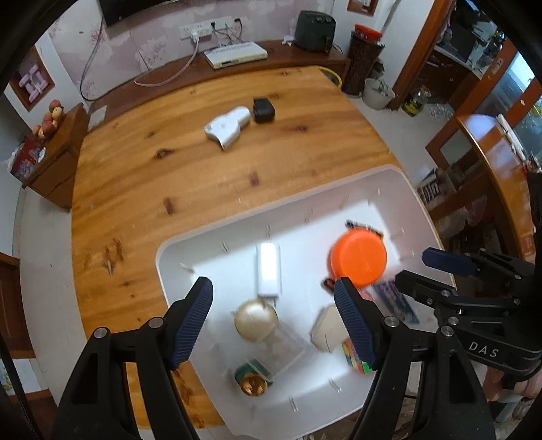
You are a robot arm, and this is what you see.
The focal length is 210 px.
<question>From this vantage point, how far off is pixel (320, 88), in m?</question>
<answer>It's about 0.394m away.</answer>
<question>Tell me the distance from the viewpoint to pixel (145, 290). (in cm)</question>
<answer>I'd estimate 23.9cm.</answer>
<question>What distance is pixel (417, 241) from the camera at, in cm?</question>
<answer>It's about 23.2cm away.</answer>
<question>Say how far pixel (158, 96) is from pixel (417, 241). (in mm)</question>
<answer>Around 1143mm, point to point.</answer>
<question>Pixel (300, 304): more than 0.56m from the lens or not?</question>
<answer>No.</answer>
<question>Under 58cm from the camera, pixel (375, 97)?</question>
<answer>No.</answer>
